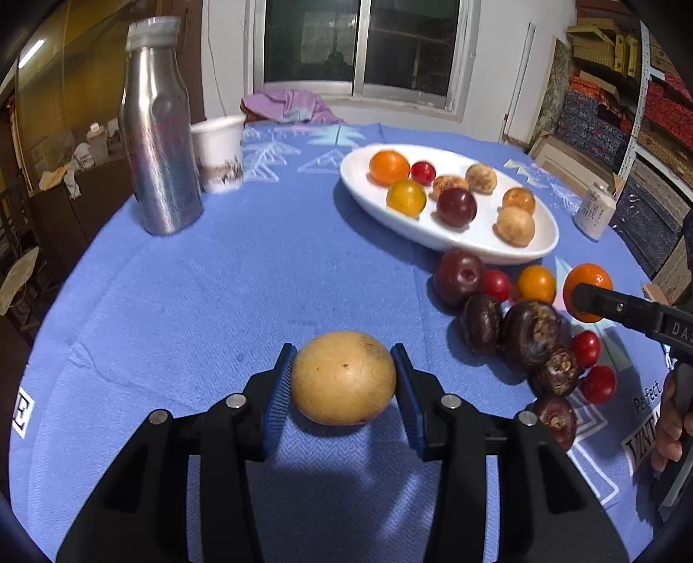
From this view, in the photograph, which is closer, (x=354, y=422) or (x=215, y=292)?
(x=354, y=422)

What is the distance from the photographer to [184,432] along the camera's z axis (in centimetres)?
6.3

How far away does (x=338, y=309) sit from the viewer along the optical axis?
6.81 inches

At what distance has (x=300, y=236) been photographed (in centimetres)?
22.6

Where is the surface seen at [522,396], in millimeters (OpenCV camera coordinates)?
(116, 72, 132)

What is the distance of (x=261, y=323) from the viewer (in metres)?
0.160

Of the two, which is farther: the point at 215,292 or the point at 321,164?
the point at 321,164

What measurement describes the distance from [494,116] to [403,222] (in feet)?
5.087

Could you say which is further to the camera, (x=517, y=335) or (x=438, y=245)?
(x=438, y=245)

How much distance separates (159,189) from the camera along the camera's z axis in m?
0.189

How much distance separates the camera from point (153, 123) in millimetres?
147

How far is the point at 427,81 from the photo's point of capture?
1109mm

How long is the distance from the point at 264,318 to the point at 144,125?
7.50 inches

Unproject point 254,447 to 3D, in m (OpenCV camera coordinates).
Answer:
(-0.024, 0.044, 0.060)

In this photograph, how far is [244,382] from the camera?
134 millimetres

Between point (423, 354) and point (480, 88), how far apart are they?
61.87 inches

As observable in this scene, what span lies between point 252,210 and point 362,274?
5.42 inches

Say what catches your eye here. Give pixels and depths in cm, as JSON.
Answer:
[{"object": "bottle", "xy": [158, 130], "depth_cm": 15.4}]
